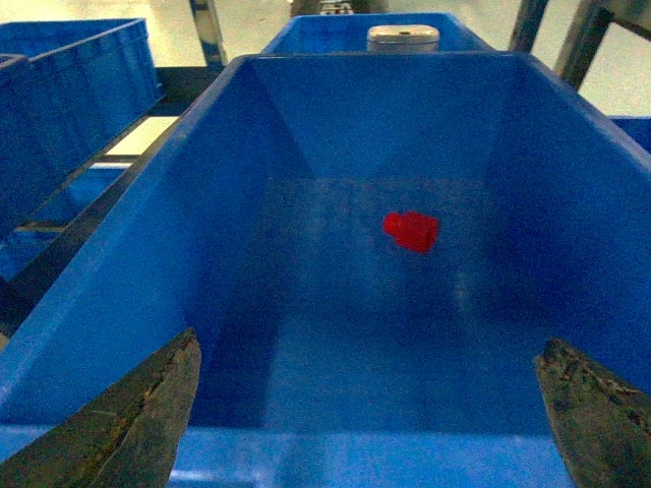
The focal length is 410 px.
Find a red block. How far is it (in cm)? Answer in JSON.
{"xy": [411, 231], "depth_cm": 45.6}
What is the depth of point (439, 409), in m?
0.325
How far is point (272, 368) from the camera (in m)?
0.358
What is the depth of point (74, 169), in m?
0.657
